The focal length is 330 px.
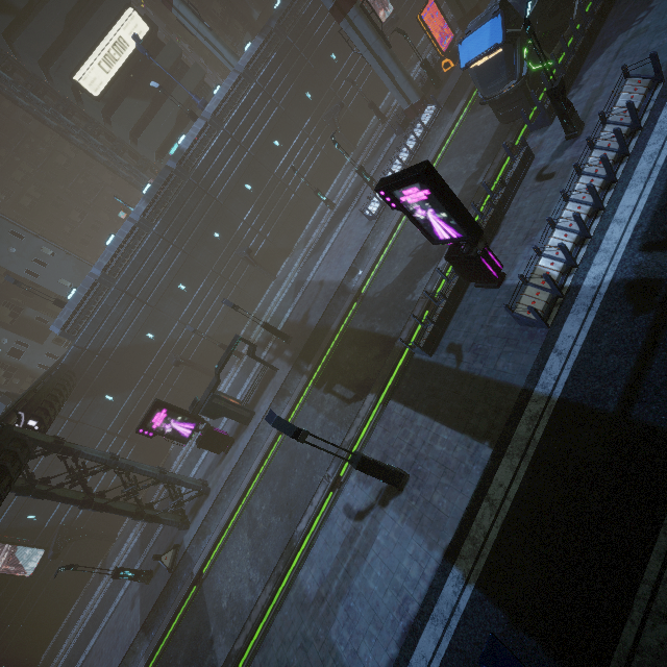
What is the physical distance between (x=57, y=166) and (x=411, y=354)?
230 feet

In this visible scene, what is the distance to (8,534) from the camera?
28.5 m

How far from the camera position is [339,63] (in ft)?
121

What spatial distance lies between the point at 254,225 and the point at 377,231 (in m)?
15.7

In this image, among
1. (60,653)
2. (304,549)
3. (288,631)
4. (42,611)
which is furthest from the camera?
(42,611)

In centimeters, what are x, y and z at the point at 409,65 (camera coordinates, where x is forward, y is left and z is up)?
(3984, -903, 3206)

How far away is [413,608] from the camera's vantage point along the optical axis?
977cm

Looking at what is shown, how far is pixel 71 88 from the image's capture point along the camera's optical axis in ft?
115

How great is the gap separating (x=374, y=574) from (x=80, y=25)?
5552 centimetres

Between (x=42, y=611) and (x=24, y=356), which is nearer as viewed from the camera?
(x=42, y=611)

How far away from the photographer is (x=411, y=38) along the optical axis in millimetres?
41094

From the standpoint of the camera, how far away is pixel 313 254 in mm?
31312

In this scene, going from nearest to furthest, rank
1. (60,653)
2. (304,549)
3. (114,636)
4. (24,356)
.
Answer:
(304,549), (114,636), (60,653), (24,356)

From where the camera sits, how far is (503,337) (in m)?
12.0

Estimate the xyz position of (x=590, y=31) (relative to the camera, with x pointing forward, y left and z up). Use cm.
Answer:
(1639, -1263, 1483)

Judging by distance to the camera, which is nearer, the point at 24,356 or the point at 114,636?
the point at 114,636

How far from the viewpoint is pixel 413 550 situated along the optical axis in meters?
10.6

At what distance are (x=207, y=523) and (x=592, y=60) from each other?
3310 cm

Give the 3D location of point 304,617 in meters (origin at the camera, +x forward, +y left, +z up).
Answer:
(12.31, 1.06, -10.48)

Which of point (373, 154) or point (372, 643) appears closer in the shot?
point (372, 643)

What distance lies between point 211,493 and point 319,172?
33.4m

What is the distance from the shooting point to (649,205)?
1056 cm

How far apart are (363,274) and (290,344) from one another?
24.7ft
